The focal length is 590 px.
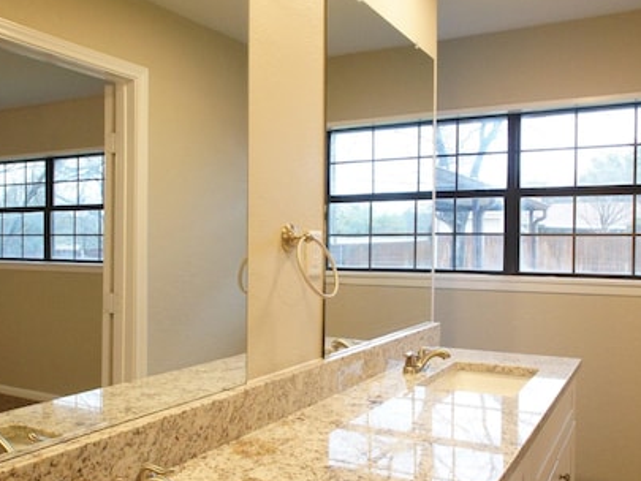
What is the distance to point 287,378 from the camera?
1.59 metres

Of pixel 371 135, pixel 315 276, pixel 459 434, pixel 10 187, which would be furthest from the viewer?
pixel 371 135

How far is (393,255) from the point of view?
2.58 meters

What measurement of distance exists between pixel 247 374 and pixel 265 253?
1.03 ft

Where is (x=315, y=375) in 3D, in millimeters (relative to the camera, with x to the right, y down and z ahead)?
(-13, 393, 1723)

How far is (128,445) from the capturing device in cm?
110

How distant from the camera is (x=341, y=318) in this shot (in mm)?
2041

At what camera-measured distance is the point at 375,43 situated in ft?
7.27

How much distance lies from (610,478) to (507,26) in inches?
101

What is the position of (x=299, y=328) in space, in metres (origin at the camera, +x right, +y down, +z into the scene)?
(-0.06, 0.26, 1.73)

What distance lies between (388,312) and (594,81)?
6.14 feet

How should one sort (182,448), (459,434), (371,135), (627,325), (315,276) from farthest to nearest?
(627,325), (371,135), (315,276), (459,434), (182,448)

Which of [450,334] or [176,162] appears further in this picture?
[450,334]

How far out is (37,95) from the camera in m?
0.99

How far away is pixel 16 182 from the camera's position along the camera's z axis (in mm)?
987

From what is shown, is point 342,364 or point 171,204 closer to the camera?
point 171,204

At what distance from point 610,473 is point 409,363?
1.81 meters

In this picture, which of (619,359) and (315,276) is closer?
(315,276)

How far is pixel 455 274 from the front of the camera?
3556mm

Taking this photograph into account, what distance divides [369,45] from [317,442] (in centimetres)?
145

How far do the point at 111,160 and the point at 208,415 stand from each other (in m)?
0.58

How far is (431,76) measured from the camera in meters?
2.78

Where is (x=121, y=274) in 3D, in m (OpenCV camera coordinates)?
(-0.40, 0.07, 1.18)
